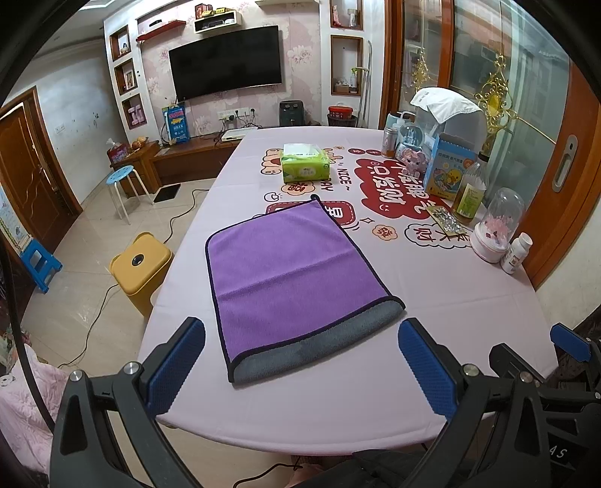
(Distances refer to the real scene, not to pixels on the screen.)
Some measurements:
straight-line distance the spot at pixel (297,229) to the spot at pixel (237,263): 0.149 m.
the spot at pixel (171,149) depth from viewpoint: 2.010 m.
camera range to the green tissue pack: 0.605 m.
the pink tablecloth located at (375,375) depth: 0.297 m.
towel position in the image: (289,270)
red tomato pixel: Not in frame.
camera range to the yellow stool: 0.847 m.
